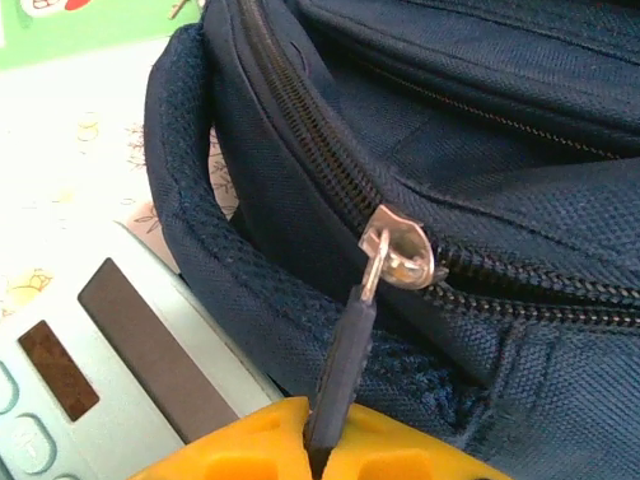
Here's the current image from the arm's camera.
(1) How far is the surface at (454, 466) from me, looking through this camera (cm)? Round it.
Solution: about 7 cm
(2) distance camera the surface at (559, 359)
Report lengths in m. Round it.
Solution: about 0.08 m
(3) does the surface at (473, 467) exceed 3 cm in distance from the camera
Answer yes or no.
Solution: yes
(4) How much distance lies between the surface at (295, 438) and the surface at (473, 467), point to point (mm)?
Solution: about 26 mm
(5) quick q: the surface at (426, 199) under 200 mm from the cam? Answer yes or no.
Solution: yes
